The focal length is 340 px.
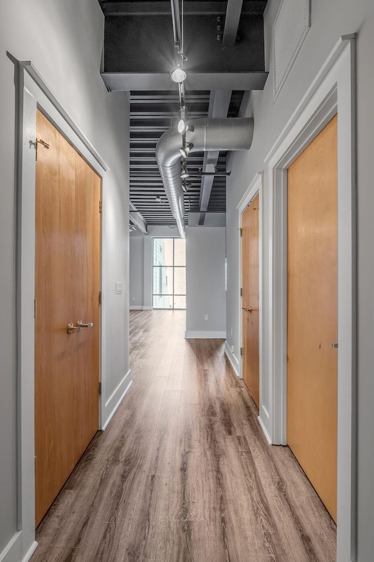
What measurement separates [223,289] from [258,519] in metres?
5.77

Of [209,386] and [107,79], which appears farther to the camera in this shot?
[209,386]

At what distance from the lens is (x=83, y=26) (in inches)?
86.6

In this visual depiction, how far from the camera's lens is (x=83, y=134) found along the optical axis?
85.9 inches

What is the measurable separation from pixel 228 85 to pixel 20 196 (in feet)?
6.91

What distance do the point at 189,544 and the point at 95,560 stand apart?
411mm

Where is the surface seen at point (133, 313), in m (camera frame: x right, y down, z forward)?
(-2.00, 1.20, 12.61)

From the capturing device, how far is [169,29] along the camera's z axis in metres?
2.60

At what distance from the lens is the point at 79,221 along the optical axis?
2202 millimetres

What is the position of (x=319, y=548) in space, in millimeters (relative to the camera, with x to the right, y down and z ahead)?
(589, 1190, 1495)

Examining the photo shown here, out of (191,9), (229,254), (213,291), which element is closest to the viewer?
(191,9)

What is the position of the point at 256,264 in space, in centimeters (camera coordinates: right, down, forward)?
(66, -16, 322)

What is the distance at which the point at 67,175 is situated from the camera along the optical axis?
6.56 ft

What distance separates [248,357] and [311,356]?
184 centimetres

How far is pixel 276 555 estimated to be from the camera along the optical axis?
1.46 meters

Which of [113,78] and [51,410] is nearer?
[51,410]

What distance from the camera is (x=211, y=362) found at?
508 centimetres

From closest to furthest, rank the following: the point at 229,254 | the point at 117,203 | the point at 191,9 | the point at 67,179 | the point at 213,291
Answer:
the point at 67,179, the point at 191,9, the point at 117,203, the point at 229,254, the point at 213,291

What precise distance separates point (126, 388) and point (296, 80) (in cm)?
315

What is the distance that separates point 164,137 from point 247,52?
3.64 ft

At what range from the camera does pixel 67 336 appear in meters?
2.00

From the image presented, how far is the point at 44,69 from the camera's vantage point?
1.62 m

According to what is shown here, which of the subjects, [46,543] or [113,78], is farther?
[113,78]
